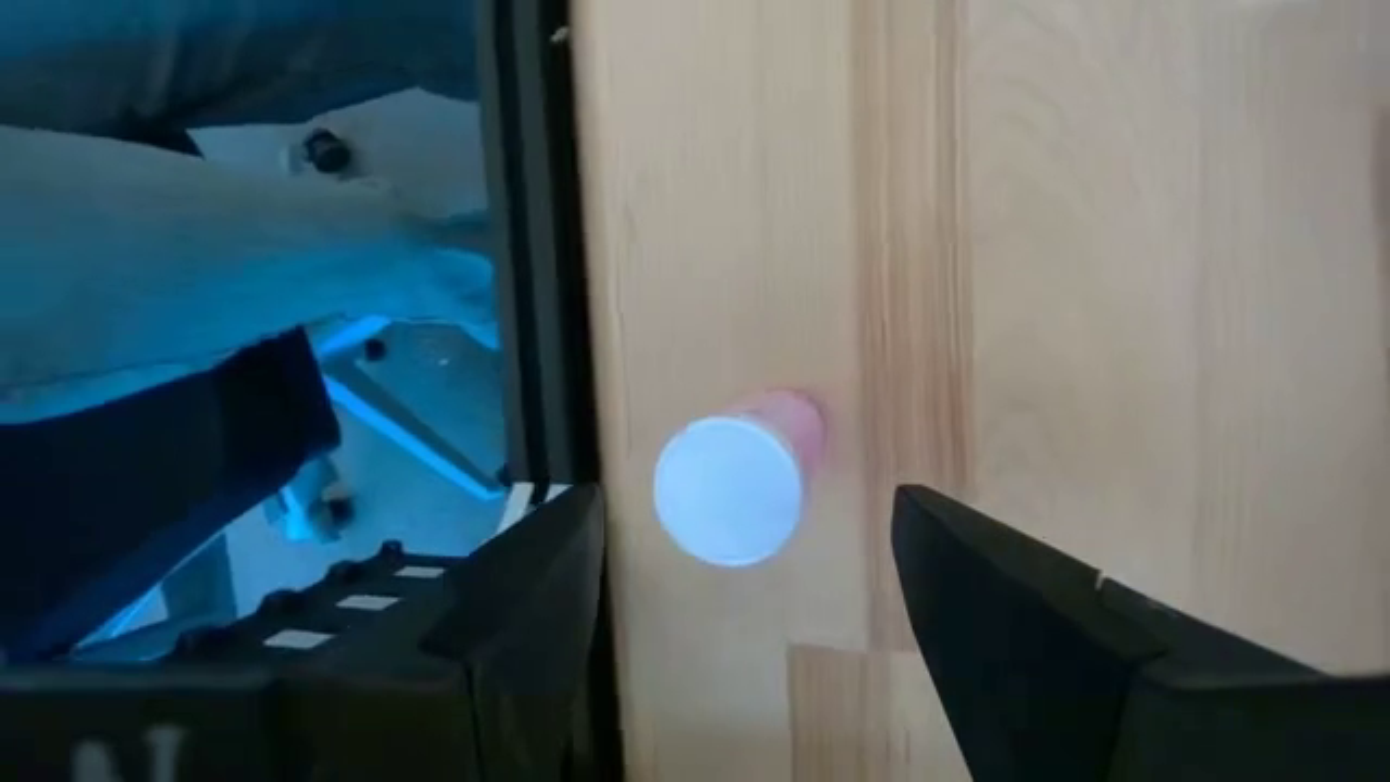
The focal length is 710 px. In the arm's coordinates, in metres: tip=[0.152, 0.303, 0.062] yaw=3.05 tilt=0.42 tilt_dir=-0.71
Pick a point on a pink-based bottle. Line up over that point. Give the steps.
Pink-based bottle: pixel (735, 478)
Going straight down, the gripper lands at: (780, 486)
Gap right in the picture ≈ -0.008 m
Gap up in the picture ≈ 0.001 m
Picture right, in the arm's axes = (cos(yaw), sin(yaw)) = (cos(3.05), sin(3.05)) = (-0.996, 0.091)
Picture up, in the arm's axes = (-sin(yaw), cos(yaw)) = (-0.091, -0.996)
Move = gap right · picture right + gap up · picture up = -0.008 · (-0.996, 0.091) + 0.001 · (-0.091, -0.996) = (0.008, -0.002) m
Target = tip + move = (0.152, 0.303) + (0.008, -0.002) = (0.160, 0.301) m
Distance to move = √(0.008² + (-0.002)²) = 0.008 m
Already lined up (within 0.02 m)? 0.008 < 0.02, so yes
